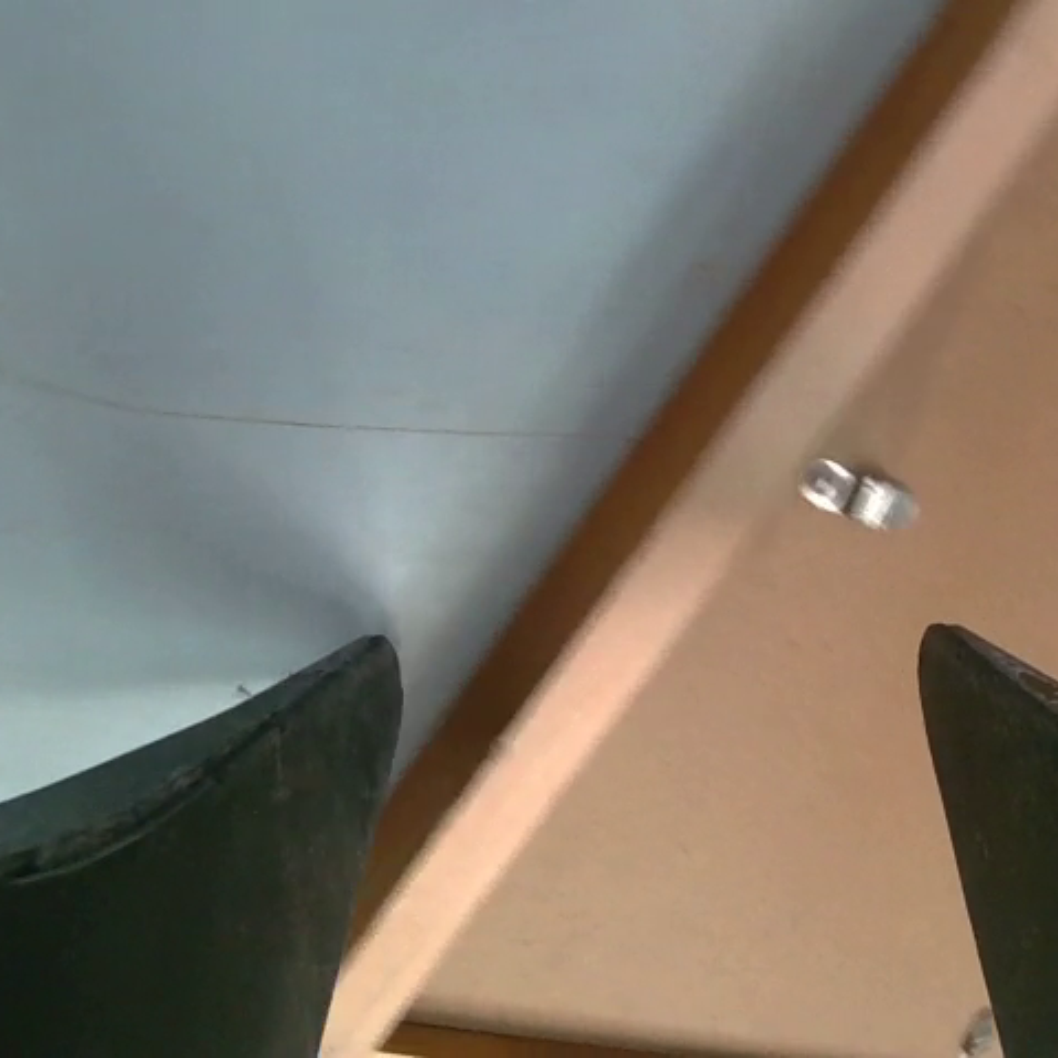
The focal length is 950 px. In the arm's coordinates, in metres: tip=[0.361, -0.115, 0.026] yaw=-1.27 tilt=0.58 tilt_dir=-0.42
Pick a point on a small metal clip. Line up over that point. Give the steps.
Small metal clip: pixel (858, 492)
Where the gripper would land: (638, 628)
Gap right in the image ≈ 0.046 m
Gap up in the image ≈ 0.013 m
Image right, in the arm's axes = (cos(yaw), sin(yaw)) = (cos(-1.27), sin(-1.27)) = (0.296, -0.955)
Image up, in the arm's axes = (-sin(yaw), cos(yaw)) = (0.955, 0.296)
Move = gap right * image right + gap up * image up = 0.046 * (0.296, -0.955) + 0.013 * (0.955, 0.296) = (0.026, -0.040) m
New position = tip + move = (0.361, -0.115) + (0.026, -0.040) = (0.387, -0.155) m
Length of the move = sqrt(0.026^2 + (-0.040)^2) = 0.048 m
Lined up before moving (within 0.02 m)? 0.048 >= 0.02, so no
